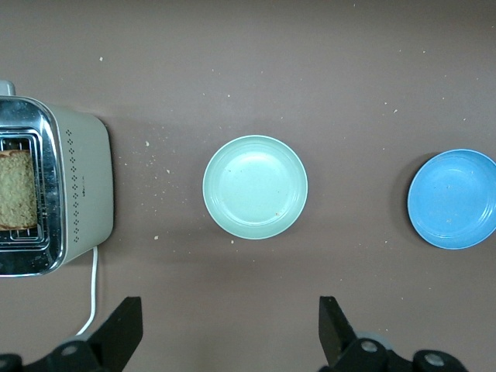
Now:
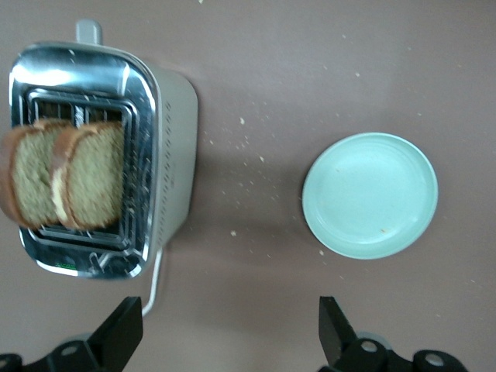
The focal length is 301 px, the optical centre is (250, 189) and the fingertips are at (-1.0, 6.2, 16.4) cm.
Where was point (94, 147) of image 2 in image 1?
[8, 166]
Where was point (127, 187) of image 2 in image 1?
[39, 195]
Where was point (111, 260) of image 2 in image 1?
[34, 258]
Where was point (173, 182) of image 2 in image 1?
[84, 192]
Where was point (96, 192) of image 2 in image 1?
[13, 201]
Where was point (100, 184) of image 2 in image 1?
[17, 195]
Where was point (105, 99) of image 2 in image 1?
[15, 132]
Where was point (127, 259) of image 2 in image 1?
[46, 255]
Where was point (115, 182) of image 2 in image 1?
[32, 195]
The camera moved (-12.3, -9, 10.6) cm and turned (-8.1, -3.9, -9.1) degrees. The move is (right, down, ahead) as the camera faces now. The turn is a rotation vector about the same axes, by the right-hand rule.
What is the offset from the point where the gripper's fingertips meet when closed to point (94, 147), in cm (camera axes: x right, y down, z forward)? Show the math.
Match in image 1: (8, 166)
Lens distortion: small
Corrected for the turn = (8, 166) rotated by (8.1, 3.9, 9.1) degrees = (43, 89)
Shift in y = 89 - 147 = -58 px
Pixels from centre = 89 - 189 = -100 px
Depth = (focal length · move down - pixels from centre · move ahead) / shift = (301 · (-9) - (-100) · 10.6) / (-58) = (-2709 - (-1060)) / (-58) = -1649 / (-58) = 28.4 cm
Right of the camera ≈ -14.9 cm
Down from the camera ≈ -4.0 cm
From the fingertips = (right, down, depth) - fingertips = (-14.9, -4.0, 28.4) - (-1.0, 6.2, 16.4) = (-13.9, -10.2, 12.0) cm
Between the fingers? no
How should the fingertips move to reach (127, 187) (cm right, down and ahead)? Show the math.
Match in image 1: (39, 195)
Lens distortion: small
Corrected for the turn = (39, 195) rotated by (8.1, 3.9, 9.1) degrees = (70, 122)
Shift in y = 122 - 187 = -65 px
Pixels from centre = 122 - 189 = -67 px
Depth = (focal length · move down - pixels from centre · move ahead) / shift = (301 · (-9) - (-67) · 10.6) / (-65) = (-2709 - (-710.2)) / (-65) = -1998.8 / (-65) = 30.8 cm
Right of the camera ≈ -12.7 cm
Down from the camera ≈ -0.1 cm
From the fingertips = (right, down, depth) - fingertips = (-12.7, -0.1, 30.8) - (-1.0, 6.2, 16.4) = (-11.7, -6.3, 14.4) cm
Between the fingers? no
